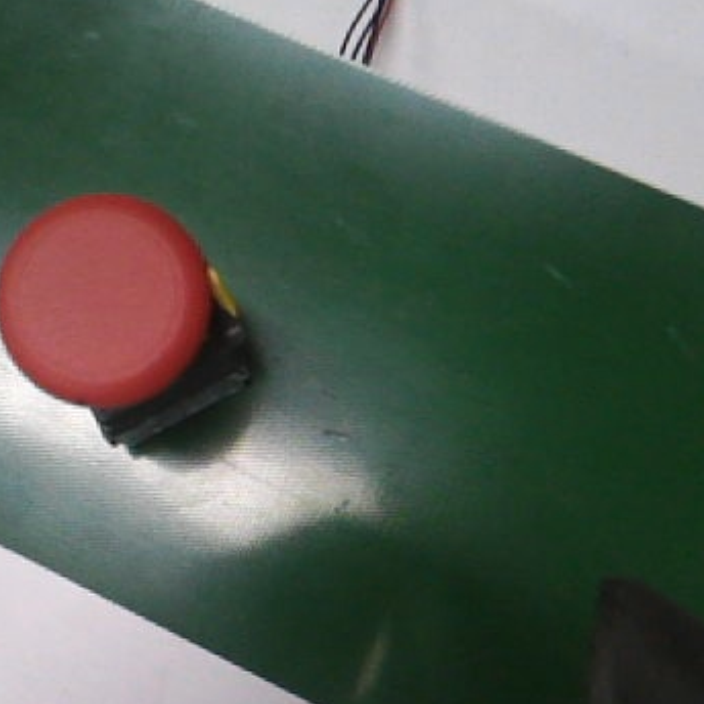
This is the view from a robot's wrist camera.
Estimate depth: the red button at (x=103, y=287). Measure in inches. about 6.8 inches
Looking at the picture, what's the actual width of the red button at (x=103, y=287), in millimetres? about 37 millimetres
